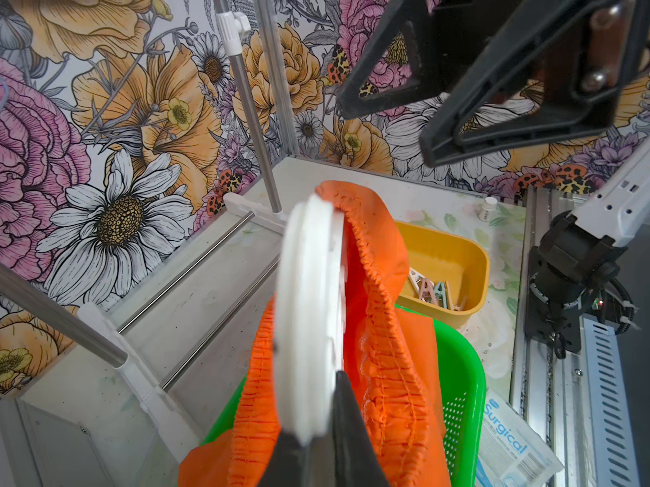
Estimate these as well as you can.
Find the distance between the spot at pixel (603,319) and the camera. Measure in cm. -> Around 45.1 cm
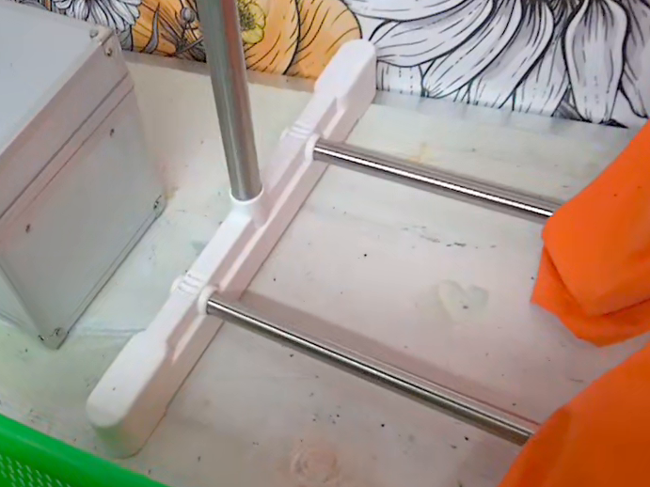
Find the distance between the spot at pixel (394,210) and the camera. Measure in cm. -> Around 53.8 cm
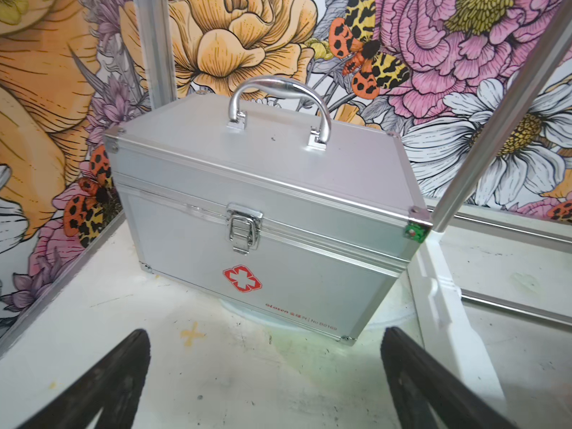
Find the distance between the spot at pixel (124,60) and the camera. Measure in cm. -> Around 33.8 cm
